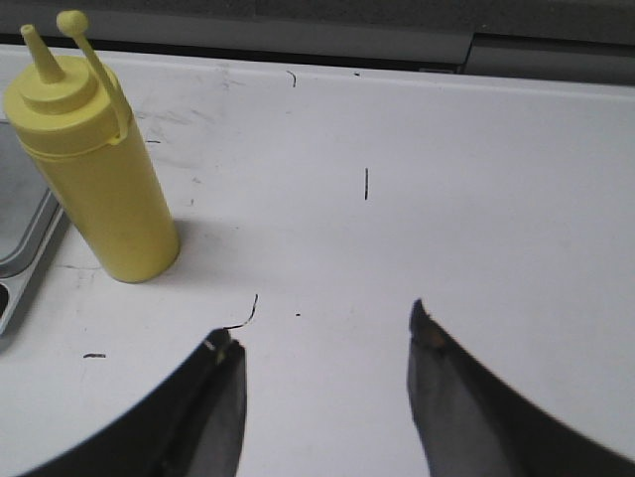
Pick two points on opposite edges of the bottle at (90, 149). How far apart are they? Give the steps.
True span ≈ 5.8 cm
Opposite edges: (43, 174), (137, 126)
Span in pixels = √((137 - 43)² + (174 - 126)²) = 106 px
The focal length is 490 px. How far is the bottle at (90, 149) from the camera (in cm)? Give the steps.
Distance = focal length × true span / span in pixels = 490 × 5.8 / 106 = 26.8 cm
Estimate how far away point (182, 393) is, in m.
0.083
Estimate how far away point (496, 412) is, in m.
0.074
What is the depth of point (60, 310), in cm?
36.9
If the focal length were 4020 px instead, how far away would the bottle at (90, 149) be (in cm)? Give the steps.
Distance = focal length × true span / span in pixels = 4020 × 5.8 / 106 = 220.0 cm
